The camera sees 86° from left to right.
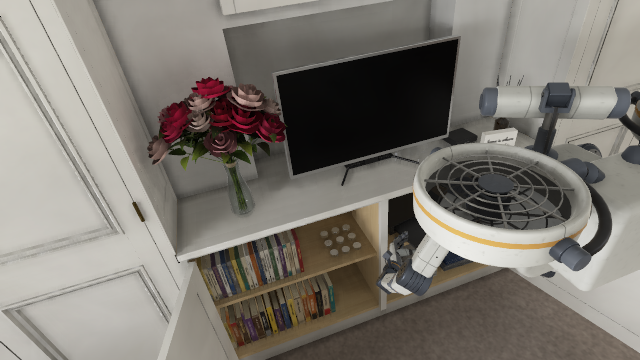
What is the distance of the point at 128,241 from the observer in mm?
1045

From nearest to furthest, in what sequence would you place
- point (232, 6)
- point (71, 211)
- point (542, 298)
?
1. point (71, 211)
2. point (232, 6)
3. point (542, 298)

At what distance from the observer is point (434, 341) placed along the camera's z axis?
1634 millimetres

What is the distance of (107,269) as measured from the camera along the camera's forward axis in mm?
1072

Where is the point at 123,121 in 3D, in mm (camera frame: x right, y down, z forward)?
(-549, -163, 963)

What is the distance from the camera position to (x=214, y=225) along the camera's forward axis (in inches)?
48.37

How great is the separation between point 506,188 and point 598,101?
1.305 ft

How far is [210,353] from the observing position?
3.916 feet

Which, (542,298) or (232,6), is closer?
(232,6)

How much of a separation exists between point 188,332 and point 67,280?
0.40 m

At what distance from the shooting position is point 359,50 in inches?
58.26

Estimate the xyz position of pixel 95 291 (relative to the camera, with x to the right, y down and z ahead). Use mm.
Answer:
(-725, 360, 1112)

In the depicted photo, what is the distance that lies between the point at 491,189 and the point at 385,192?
680 mm

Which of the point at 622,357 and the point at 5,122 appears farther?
the point at 622,357

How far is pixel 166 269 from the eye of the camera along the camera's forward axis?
3.757ft

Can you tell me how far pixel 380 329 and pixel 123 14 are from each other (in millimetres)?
1665

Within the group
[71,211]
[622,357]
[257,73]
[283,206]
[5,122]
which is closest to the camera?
[5,122]

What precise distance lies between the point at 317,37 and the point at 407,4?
41.2 cm

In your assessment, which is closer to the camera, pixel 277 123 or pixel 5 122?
pixel 5 122

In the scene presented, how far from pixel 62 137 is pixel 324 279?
3.865ft

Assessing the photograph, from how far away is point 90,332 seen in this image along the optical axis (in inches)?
46.94

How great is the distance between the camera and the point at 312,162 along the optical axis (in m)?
1.33

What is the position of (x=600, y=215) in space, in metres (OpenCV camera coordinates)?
(0.462, 0.059, 0.568)
